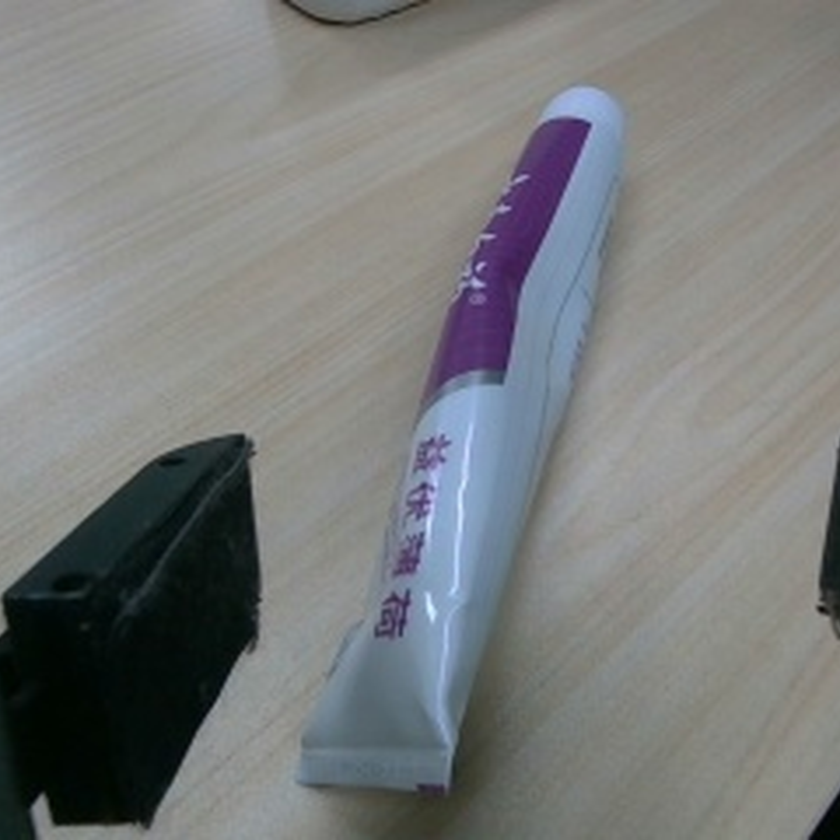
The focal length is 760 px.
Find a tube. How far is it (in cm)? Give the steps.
Position in the image: (495, 404)
Opposite edges: (417, 426), (541, 464)
Size in pixels = √((541 − 417)² + (464 − 426)²) = 130 px
Physical size ≈ 2.7 cm
Distance from the camera = focal length × physical size / size in pixels = 760 × 2.7 / 130 = 15.8 cm
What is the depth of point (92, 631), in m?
0.06
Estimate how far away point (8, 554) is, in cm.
15.6
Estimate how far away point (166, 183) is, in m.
0.23
